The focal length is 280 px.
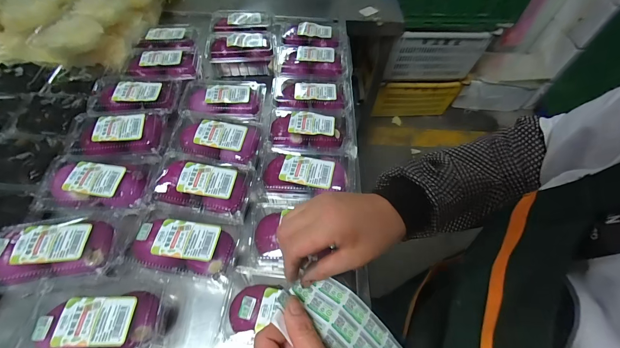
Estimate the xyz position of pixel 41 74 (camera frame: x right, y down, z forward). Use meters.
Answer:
(-0.626, -0.232, 0.651)

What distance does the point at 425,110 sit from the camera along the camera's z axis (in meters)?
1.54

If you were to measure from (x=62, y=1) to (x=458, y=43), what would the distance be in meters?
1.35

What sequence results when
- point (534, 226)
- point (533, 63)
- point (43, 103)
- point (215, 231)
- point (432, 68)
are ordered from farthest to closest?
point (533, 63)
point (432, 68)
point (43, 103)
point (215, 231)
point (534, 226)

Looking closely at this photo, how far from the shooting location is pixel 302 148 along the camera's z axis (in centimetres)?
53.1

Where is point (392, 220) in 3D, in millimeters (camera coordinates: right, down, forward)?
(77, 44, 260)

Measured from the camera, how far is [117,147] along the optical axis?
51.9cm

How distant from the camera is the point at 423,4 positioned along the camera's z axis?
1.04 metres

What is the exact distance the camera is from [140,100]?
1.849ft

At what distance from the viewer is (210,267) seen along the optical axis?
1.389ft

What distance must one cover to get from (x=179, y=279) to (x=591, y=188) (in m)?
0.53

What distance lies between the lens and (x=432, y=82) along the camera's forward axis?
4.501 ft

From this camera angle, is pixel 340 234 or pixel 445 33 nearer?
pixel 340 234

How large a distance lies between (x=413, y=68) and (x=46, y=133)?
4.315ft

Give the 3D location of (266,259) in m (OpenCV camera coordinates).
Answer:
(-0.064, 0.127, 0.414)

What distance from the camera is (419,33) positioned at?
1.12 m

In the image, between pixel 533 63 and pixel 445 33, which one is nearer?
pixel 445 33

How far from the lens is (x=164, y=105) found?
576 mm

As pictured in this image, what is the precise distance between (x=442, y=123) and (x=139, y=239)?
1.66 meters

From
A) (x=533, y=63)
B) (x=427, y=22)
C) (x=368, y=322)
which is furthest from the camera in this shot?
(x=533, y=63)

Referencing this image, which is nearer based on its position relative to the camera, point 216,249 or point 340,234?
point 340,234

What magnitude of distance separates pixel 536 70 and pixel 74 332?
1966 mm

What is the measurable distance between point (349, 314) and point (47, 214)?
509 mm
